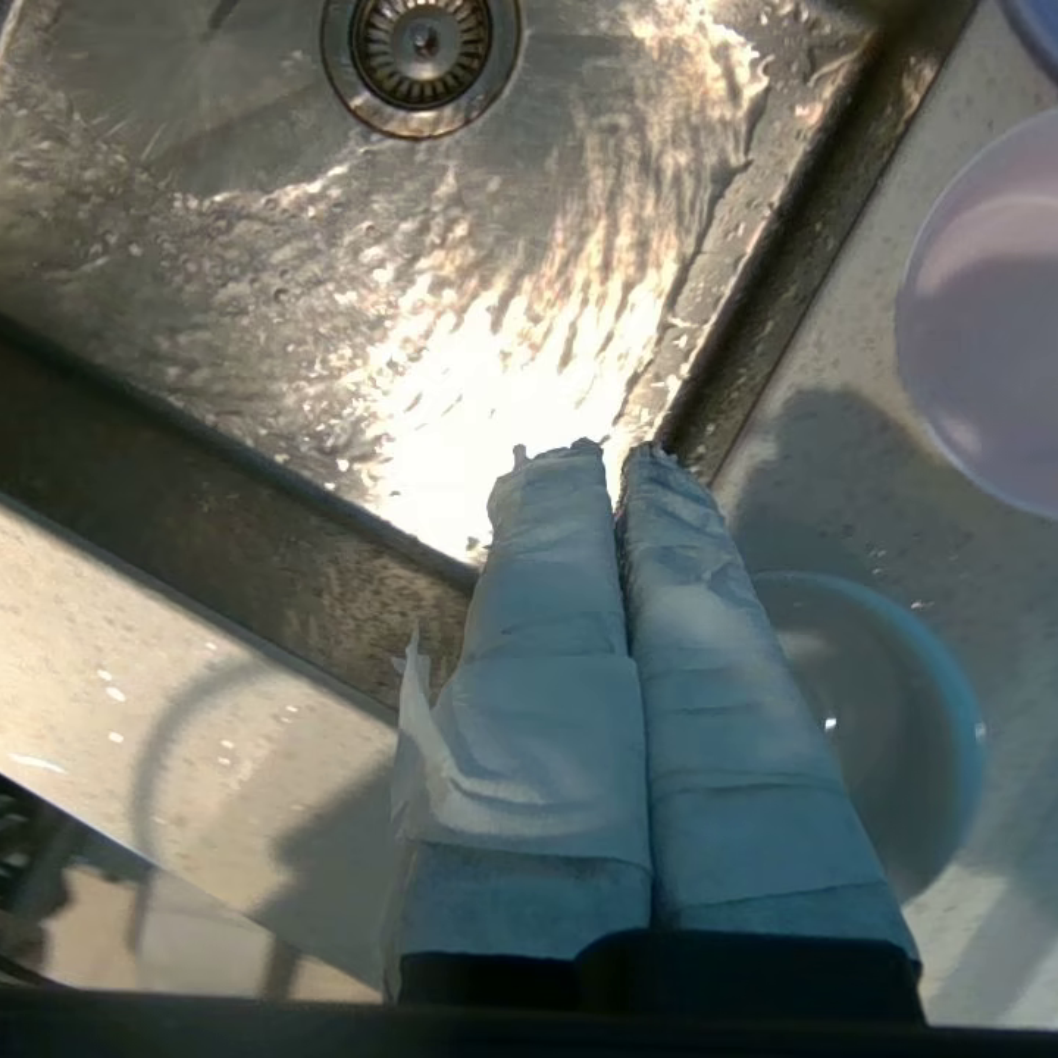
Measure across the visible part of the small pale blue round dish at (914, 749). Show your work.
True size ≈ 9.3 cm
Edge pixels: (834, 576), (960, 847)
Apparent size = √((960 - 834)² + (847 - 576)²) = 299 px
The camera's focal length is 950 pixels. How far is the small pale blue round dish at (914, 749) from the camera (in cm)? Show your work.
Depth = focal length × true size / apparent size = 950 × 9.3 / 299 = 29.5 cm
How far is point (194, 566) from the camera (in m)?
0.408
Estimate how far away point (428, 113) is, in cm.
56.5
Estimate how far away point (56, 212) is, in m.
0.598
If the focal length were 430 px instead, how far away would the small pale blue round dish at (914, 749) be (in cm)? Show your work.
Depth = focal length × true size / apparent size = 430 × 9.3 / 299 = 13.4 cm
